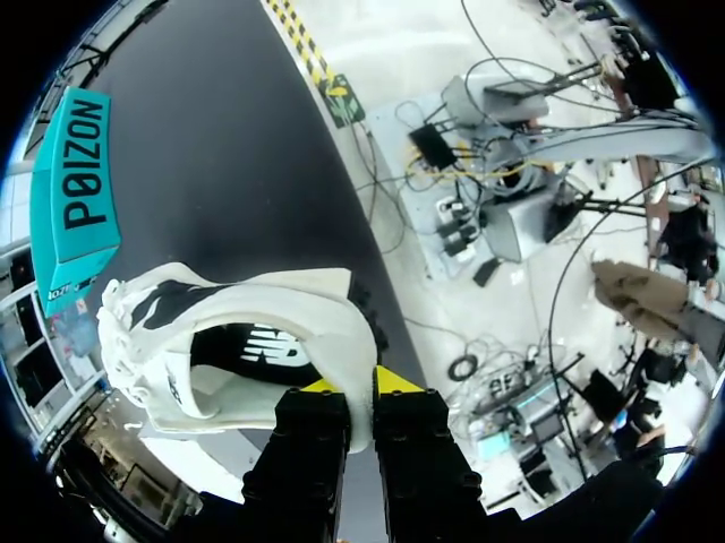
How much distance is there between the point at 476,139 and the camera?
765 mm

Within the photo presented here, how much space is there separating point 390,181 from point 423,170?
0.467 ft

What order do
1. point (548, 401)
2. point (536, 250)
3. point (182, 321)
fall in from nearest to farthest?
point (182, 321) → point (536, 250) → point (548, 401)

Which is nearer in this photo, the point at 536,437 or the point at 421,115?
the point at 421,115

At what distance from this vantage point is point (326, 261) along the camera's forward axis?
29.3 centimetres

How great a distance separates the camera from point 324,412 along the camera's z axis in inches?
2.90

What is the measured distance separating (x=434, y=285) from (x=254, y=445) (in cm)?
98.9

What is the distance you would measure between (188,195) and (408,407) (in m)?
0.358

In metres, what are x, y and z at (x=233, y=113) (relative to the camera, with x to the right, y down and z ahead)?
(-0.176, -0.224, 0.233)

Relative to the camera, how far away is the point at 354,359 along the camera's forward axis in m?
0.101

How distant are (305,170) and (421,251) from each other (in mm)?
833

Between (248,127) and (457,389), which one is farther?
(457,389)

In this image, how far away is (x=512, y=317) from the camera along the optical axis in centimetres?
120.7

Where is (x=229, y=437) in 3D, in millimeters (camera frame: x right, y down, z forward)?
(-260, 309, 333)

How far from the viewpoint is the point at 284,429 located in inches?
2.68

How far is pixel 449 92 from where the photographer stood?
70.2cm

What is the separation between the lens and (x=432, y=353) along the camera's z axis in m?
1.220

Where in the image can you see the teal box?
(79, 192)
